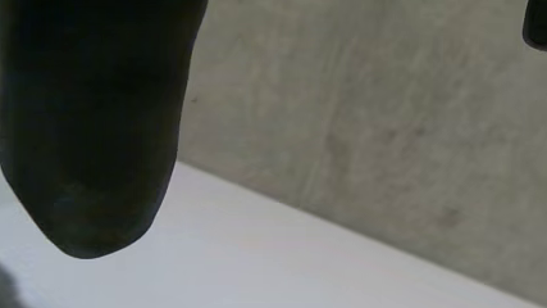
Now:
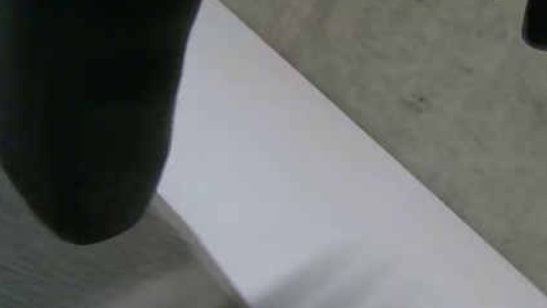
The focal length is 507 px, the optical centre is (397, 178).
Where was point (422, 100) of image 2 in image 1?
[453, 213]
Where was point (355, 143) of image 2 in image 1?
[413, 271]
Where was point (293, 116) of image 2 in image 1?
[359, 271]
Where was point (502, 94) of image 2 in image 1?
[520, 186]
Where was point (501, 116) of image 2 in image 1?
[525, 204]
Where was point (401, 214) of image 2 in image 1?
out of view
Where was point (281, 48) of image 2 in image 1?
[314, 210]
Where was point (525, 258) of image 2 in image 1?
out of view
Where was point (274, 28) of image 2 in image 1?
[302, 196]
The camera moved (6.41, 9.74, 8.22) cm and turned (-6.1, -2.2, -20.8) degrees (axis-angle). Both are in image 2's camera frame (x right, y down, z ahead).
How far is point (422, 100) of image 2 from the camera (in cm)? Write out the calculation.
Same point in image 1: (453, 213)
Lens distortion: small
Without the rotation = (453, 213) rotated by (6.1, 2.2, 20.8) degrees = (466, 181)
Shift in y = 181 - 100 = 81 px
Pixels from centre = 181 - 178 = 3 px
Depth = (focal length · move down - pixels from centre · move ahead) / shift = (507 · 9.74 - 3 · 8.22) / 81 = (4938.18 - 24.66) / 81 = 4913.52 / 81 = 60.7 cm
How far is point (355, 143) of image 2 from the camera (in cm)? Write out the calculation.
Same point in image 1: (413, 271)
Lens distortion: small
Without the rotation = (413, 271) rotated by (6.1, 2.2, 20.8) degrees = (408, 220)
Shift in y = 220 - 143 = 77 px
Pixels from centre = 220 - 178 = 42 px
Depth = (focal length · move down - pixels from centre · move ahead) / shift = (507 · 9.74 - 42 · 8.22) / 77 = (4938.18 - 345.24) / 77 = 4592.94 / 77 = 59.6 cm
